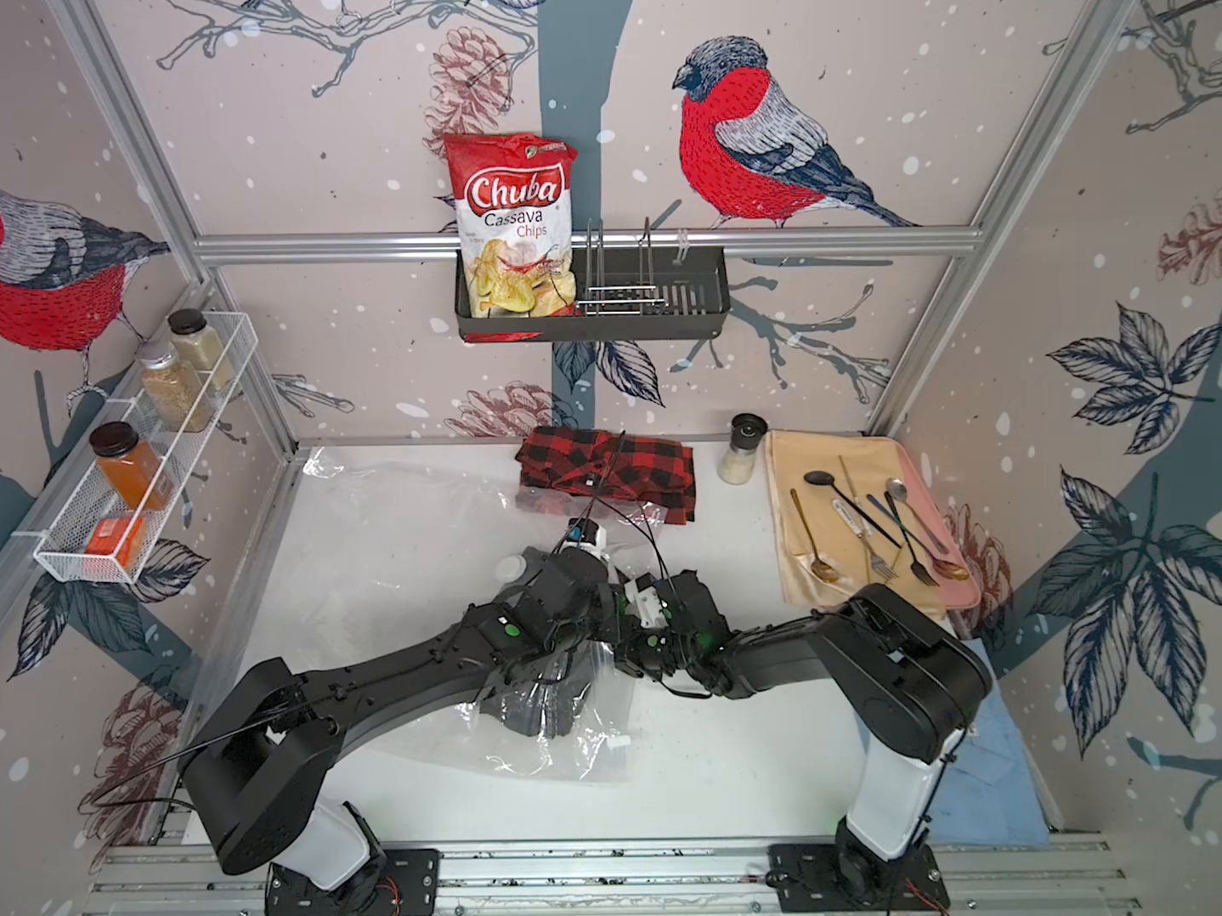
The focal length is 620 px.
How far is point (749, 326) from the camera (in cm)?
112.5
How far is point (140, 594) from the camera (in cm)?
85.6
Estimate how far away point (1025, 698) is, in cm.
90.3
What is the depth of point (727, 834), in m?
0.781
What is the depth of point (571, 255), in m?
0.895
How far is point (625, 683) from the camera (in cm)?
89.6
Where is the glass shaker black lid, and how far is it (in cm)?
(740, 461), 113.7 cm
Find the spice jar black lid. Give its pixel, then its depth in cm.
(195, 341), 81.8 cm
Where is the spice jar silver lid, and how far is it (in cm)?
(178, 392), 76.9 cm
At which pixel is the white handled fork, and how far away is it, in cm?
(847, 516), 109.4 cm
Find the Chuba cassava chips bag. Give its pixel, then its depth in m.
(517, 223), 0.827 m
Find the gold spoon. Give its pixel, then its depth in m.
(823, 570), 1.018 m
